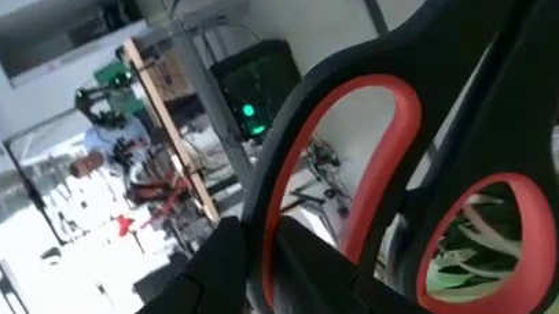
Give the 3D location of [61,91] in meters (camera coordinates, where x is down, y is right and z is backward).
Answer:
(-0.626, -2.057, -3.966)

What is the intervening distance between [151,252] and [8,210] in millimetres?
1291

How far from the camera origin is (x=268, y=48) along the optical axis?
9.004 feet

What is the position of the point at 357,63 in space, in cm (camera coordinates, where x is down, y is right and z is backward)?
(-1.8, 1.5, -9.0)

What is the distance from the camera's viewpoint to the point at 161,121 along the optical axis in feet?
9.462

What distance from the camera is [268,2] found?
2601 millimetres

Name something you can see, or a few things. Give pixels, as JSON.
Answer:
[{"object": "red-handled scissors", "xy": [425, 172]}]

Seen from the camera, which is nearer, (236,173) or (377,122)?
(377,122)

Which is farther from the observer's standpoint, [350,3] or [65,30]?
[65,30]

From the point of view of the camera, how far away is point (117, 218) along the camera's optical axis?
3.634 metres

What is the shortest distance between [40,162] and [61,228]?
623 millimetres

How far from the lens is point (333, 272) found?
7.6cm

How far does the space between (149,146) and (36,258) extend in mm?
1420

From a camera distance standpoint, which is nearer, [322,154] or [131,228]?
[322,154]

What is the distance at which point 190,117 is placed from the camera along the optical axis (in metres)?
3.010

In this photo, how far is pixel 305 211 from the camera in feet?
10.205

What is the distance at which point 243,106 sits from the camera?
9.148ft

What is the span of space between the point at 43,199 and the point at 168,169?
1.236 metres
